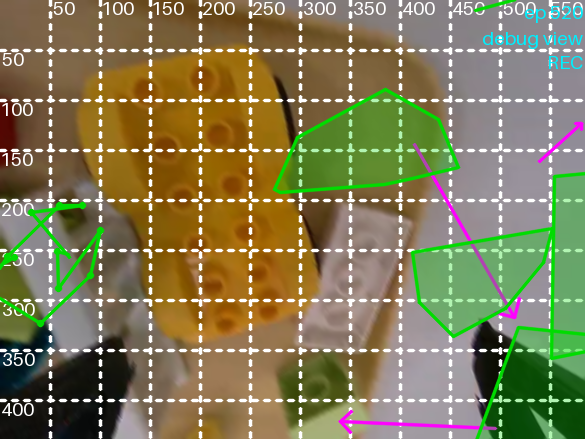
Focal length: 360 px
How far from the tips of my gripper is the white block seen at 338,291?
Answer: 60 mm
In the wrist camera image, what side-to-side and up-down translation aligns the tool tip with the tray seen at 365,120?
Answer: right: 26 mm, up: 47 mm
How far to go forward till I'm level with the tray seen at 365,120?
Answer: 75 mm
